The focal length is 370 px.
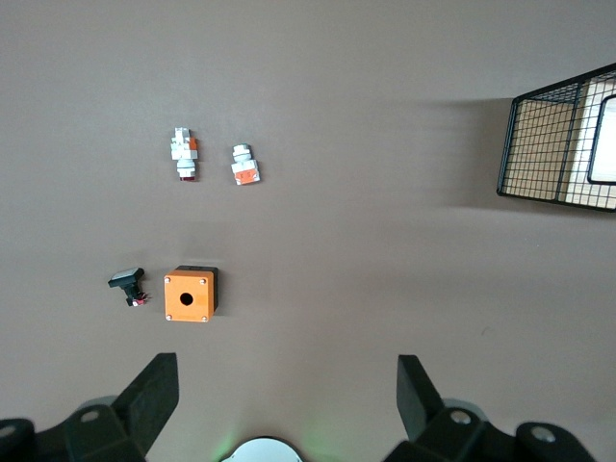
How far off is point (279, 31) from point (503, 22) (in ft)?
1.15

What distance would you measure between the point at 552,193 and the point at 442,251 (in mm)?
191

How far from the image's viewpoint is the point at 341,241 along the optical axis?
2.117 ft

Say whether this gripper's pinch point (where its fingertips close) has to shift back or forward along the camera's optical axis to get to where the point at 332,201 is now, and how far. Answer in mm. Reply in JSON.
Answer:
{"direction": "forward", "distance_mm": 469}

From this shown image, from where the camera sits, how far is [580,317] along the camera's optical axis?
0.66m

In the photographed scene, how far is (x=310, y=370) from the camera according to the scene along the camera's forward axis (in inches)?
27.18

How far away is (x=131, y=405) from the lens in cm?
11.4

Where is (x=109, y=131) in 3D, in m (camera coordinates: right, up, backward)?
(-0.337, 0.173, -0.618)

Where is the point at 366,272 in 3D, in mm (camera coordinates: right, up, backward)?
(97, -66, -655)

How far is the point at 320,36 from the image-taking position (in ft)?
1.92

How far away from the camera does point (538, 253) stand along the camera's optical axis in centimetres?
64.3

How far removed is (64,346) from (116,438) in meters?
0.74

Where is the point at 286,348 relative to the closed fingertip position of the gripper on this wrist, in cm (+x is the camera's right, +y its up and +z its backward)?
(-3.5, -14.6, -51.9)

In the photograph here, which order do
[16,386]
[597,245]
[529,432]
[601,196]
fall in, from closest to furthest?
[529,432] < [601,196] < [597,245] < [16,386]

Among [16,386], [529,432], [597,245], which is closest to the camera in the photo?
[529,432]

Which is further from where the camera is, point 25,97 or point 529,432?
point 25,97

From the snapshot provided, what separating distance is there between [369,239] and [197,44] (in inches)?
16.62

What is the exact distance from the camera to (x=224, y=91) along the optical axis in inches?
23.77

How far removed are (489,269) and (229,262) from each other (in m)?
0.46

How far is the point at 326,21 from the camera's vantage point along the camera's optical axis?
582mm

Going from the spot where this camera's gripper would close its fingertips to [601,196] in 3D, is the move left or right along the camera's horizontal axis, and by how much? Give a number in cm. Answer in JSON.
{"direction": "right", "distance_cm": 34.5}

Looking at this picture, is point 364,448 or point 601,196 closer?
point 601,196

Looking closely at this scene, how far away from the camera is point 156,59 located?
1.956 ft

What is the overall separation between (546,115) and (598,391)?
1.728ft

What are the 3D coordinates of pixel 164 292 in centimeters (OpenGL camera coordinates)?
(-26.4, -10.2, -66.8)

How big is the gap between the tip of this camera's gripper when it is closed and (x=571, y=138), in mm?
487

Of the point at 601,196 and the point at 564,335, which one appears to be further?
the point at 564,335
